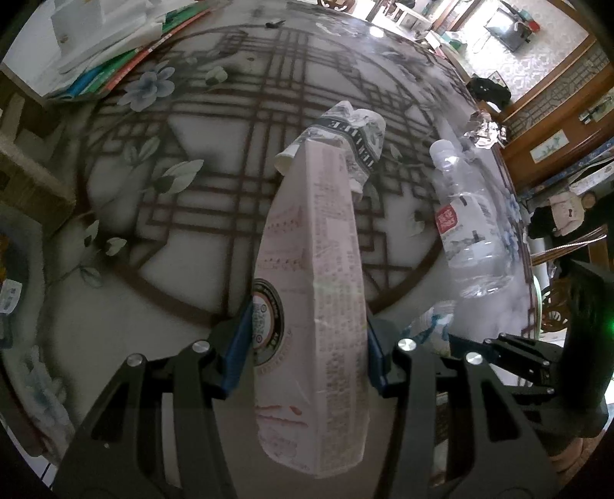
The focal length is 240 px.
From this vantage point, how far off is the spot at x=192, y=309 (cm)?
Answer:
13.7
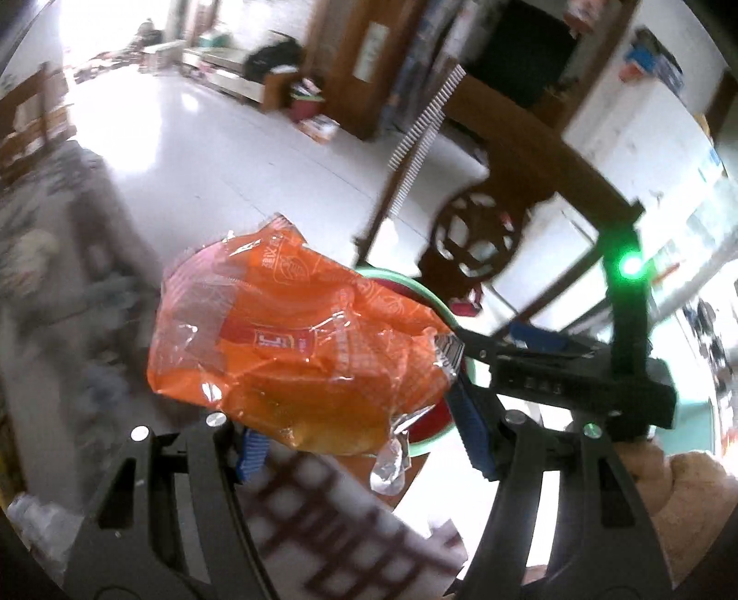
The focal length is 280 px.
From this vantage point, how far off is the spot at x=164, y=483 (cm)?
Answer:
5.0
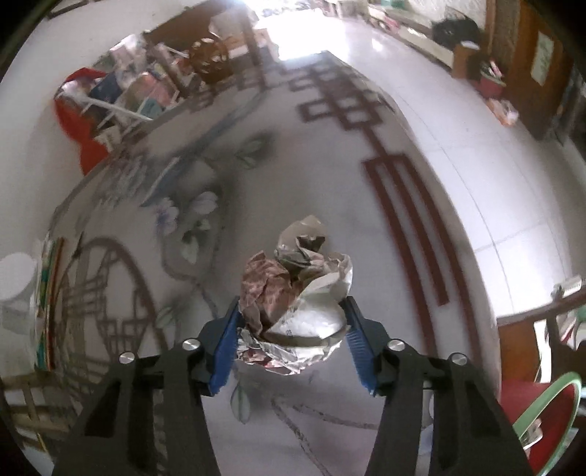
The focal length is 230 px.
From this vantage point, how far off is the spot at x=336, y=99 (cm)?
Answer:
20.6
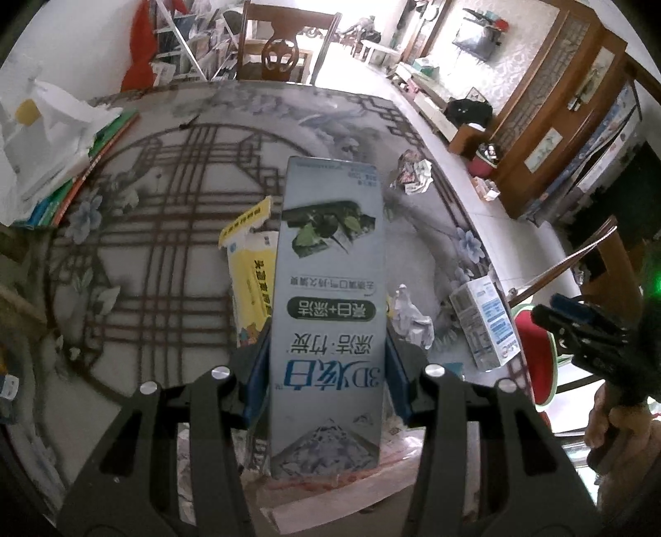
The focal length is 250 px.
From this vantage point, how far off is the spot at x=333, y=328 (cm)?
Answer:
9.5
